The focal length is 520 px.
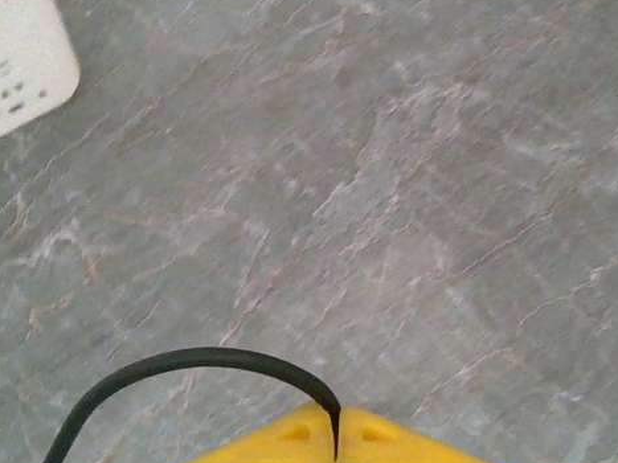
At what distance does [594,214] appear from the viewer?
0.214 metres

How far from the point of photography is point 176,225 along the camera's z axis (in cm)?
23.4

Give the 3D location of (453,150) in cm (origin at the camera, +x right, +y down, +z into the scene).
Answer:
(6.6, -3.7, 23.2)

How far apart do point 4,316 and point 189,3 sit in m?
0.179

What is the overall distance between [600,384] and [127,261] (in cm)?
20.1

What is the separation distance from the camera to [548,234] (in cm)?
21.3

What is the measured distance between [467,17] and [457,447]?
0.662ft

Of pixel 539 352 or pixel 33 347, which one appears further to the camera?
pixel 33 347

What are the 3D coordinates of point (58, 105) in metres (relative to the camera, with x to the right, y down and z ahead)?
(-0.119, -0.060, 0.255)

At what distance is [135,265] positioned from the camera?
0.230 meters

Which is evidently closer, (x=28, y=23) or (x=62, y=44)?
(x=28, y=23)

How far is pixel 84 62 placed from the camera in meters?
0.272

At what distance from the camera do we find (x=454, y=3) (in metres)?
0.260

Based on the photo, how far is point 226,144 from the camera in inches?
9.68

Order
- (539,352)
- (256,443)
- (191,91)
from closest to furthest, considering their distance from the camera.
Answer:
1. (256,443)
2. (539,352)
3. (191,91)

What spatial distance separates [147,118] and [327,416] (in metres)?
0.207

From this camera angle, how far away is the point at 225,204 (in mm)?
235

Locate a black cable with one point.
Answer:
(177, 361)
